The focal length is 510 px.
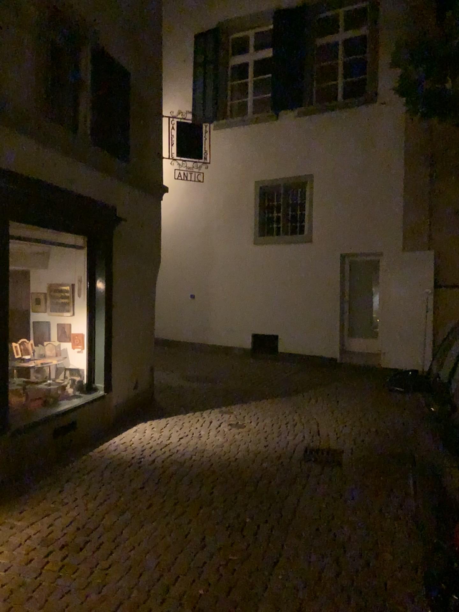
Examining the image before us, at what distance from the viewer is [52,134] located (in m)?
4.47

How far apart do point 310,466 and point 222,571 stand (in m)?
1.88

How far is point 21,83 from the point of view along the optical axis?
402 cm

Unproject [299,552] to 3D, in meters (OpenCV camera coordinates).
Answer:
(0.43, 1.56, 3.14)

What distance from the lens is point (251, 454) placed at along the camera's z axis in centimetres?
478

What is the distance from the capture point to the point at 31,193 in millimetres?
4234

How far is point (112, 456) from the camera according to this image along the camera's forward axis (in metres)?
4.54

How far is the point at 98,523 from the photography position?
337cm

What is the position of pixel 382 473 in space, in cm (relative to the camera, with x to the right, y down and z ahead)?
(134, 151, 442)

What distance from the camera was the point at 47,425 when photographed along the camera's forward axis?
454 centimetres

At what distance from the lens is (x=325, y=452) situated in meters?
4.96

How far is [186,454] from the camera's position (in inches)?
184

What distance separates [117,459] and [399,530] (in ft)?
7.84

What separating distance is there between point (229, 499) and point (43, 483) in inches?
57.2

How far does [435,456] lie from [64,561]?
2127mm

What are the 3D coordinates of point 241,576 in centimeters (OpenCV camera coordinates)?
(7, 155, 285)
